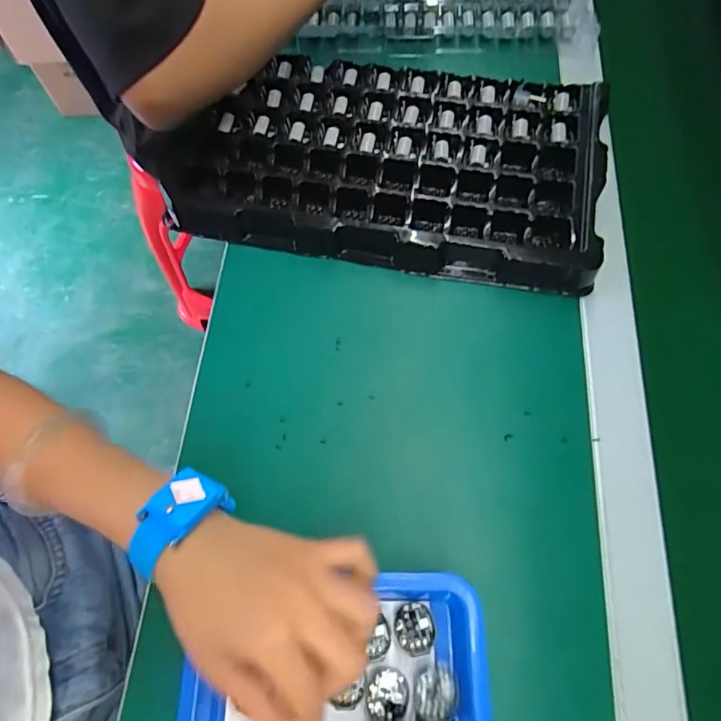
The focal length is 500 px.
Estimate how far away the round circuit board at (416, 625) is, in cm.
31.0
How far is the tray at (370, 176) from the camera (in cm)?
44.5
